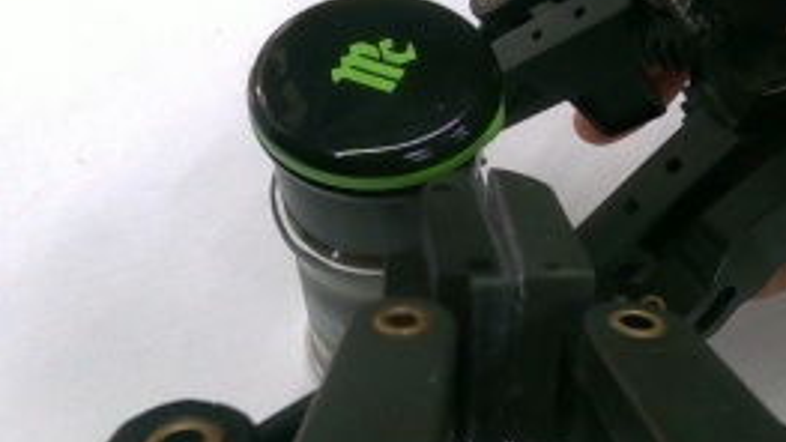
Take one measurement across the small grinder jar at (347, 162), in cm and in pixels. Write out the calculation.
True size ≈ 3.3 cm
Endpoints: (249, 93), (417, 212)
Apparent size = √((417 − 249)² + (212 − 93)²) = 206 px
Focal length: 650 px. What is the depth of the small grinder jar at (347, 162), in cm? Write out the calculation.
Depth = focal length × true size ÷ apparent size = 650 × 3.3 ÷ 206 = 10.4 cm
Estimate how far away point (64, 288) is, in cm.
19.8
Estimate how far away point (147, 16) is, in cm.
25.8
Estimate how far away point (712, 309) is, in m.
0.119
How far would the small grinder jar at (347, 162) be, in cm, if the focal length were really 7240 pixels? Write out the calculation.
Depth = focal length × true size ÷ apparent size = 7240 × 3.3 ÷ 206 = 116.0 cm
